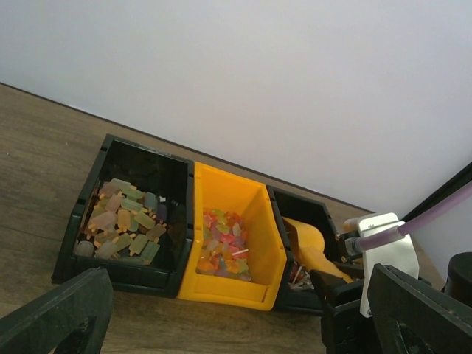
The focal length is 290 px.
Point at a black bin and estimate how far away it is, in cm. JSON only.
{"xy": [161, 173], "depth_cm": 40.8}
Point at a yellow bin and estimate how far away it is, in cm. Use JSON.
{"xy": [223, 191], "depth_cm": 43.5}
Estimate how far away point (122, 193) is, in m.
0.398
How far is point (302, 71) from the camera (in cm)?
53.1
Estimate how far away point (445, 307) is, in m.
0.064
